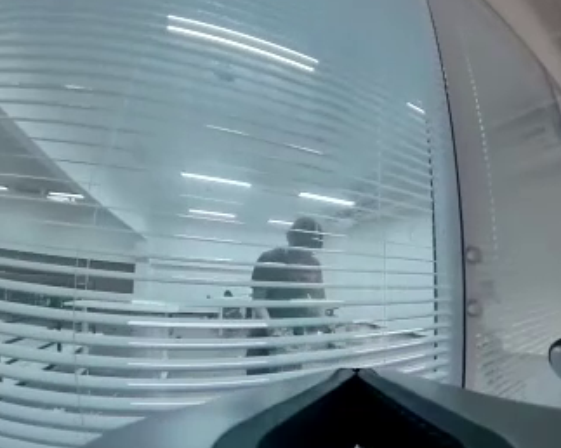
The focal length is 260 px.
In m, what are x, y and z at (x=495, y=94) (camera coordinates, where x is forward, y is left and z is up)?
(0.543, -0.577, 0.392)

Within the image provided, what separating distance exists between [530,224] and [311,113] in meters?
0.626

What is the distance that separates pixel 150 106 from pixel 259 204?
169 mm

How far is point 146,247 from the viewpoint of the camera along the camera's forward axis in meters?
0.264

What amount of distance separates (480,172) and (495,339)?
354mm

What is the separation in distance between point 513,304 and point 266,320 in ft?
1.733

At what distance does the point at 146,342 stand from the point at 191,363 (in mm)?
49

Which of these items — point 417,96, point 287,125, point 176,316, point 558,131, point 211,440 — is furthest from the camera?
point 558,131

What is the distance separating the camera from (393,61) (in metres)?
0.422

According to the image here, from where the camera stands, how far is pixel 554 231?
20.68 inches

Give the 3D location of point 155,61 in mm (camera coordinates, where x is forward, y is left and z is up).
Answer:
(299, 160, 196)

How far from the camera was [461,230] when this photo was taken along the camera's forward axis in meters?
0.388

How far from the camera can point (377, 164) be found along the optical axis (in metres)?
0.367

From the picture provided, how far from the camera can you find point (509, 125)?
0.536 meters

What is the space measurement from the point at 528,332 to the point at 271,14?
2.742ft

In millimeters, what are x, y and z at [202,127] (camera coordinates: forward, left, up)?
(302, 92, 110)

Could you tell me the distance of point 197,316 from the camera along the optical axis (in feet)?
0.863

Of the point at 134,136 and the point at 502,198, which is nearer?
the point at 134,136

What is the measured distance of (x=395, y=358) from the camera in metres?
0.310

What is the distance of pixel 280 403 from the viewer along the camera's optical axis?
0.073 meters

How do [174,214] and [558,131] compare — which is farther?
[558,131]

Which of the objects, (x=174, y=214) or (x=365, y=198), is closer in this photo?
(x=174, y=214)

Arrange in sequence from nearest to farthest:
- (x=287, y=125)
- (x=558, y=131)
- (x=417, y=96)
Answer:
(x=287, y=125), (x=417, y=96), (x=558, y=131)
